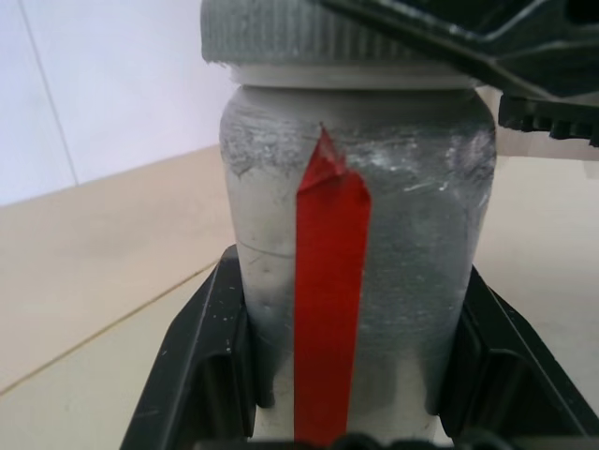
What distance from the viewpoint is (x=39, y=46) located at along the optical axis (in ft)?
1.724

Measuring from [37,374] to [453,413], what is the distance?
0.245 m

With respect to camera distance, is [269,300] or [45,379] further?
[45,379]

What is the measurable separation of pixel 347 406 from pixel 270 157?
44 millimetres

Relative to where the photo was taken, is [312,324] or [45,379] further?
[45,379]

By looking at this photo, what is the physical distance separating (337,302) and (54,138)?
25.42 inches

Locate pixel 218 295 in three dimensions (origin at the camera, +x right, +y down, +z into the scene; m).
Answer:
(-0.015, 0.013, 0.068)

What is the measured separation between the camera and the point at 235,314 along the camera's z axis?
0.064 m

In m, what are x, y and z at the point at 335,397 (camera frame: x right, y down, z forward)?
(0.006, 0.028, 0.061)

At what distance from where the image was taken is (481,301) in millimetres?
67

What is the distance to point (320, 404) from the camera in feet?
0.203

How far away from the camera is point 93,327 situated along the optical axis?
0.839 feet

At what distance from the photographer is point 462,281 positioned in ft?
0.197

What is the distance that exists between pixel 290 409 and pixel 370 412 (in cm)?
1.5

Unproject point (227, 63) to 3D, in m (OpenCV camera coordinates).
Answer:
(-0.011, -0.025, 0.056)

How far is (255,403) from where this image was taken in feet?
0.236

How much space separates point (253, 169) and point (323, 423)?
45 millimetres

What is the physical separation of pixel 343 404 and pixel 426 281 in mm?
26

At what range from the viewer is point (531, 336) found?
6.1 cm

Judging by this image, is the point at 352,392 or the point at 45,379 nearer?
the point at 352,392

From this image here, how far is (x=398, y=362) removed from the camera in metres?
0.061
